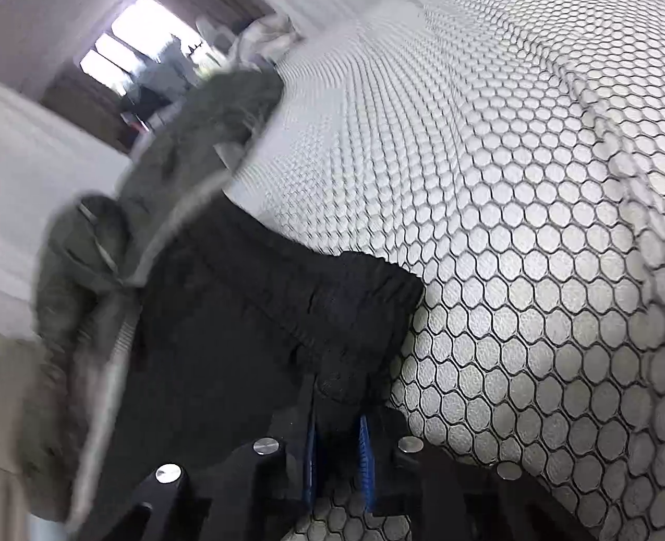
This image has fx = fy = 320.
Seen from the camera, the spot at pixel x=269, y=42 lies further off than the spot at pixel x=393, y=486 by about 99.0 centimeters.
For the spot at pixel x=389, y=442 versus the spot at pixel x=120, y=109, closer to the camera is the spot at pixel x=389, y=442.
The depth at the spot at pixel x=79, y=374 is 60.6 centimeters.
The spot at pixel x=99, y=166 appears at a camera distance of 133.0 centimeters.
The spot at pixel x=274, y=506 sits 5.9 centimeters from the camera.
